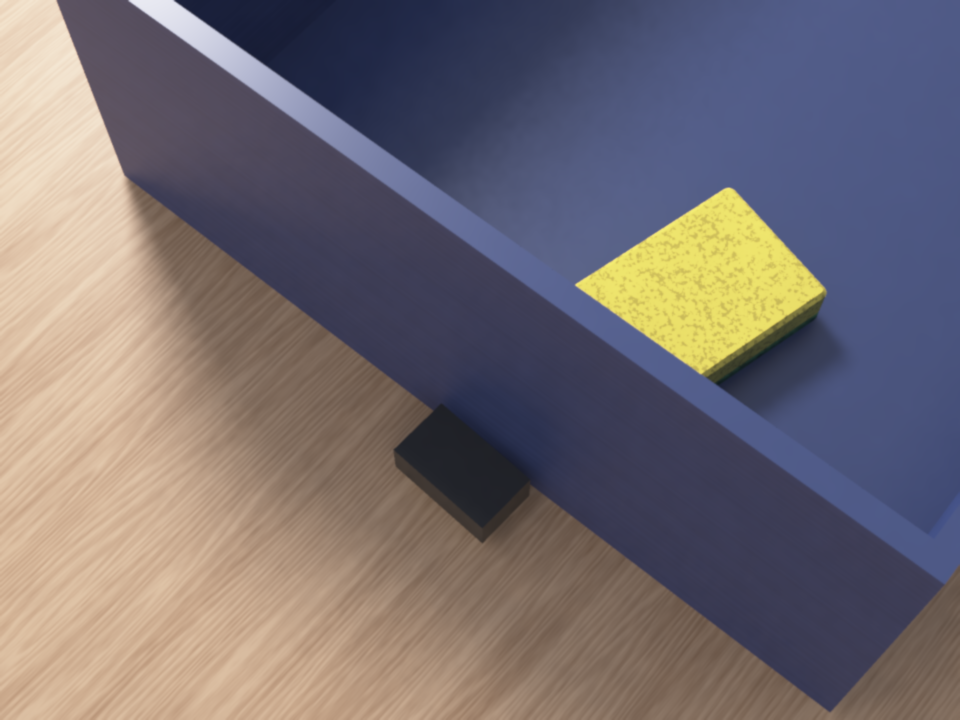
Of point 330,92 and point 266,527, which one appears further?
point 330,92

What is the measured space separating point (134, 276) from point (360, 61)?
0.155 m

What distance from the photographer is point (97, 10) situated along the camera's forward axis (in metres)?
0.588

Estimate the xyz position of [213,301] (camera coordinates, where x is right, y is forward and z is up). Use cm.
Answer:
(-12.1, 69.7, 2.7)

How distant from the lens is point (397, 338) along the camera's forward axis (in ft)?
2.082

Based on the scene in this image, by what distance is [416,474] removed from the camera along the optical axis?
0.646 m

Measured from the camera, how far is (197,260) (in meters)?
0.707

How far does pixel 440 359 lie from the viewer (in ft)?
2.028

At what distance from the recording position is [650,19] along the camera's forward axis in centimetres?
76.2

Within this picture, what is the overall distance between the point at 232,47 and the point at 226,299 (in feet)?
0.566

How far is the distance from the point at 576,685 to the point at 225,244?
25.3 cm

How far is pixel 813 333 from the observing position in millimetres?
686

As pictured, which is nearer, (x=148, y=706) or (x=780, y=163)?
(x=148, y=706)

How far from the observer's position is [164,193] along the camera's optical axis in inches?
27.74

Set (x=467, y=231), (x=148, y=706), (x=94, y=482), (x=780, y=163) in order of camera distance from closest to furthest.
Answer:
(x=467, y=231), (x=148, y=706), (x=94, y=482), (x=780, y=163)

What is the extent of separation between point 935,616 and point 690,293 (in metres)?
0.169

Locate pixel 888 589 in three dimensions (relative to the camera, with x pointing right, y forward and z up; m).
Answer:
(0.131, 0.492, -0.074)
